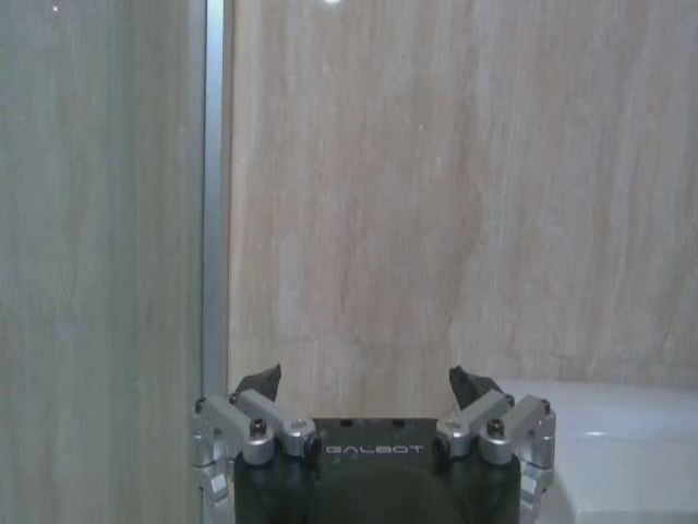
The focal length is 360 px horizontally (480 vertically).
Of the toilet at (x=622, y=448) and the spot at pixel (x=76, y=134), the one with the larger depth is the spot at pixel (x=76, y=134).
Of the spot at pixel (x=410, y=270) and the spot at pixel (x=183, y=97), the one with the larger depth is the spot at pixel (x=410, y=270).
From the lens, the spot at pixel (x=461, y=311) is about 0.591 m away.
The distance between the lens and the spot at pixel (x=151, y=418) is 0.544 m.
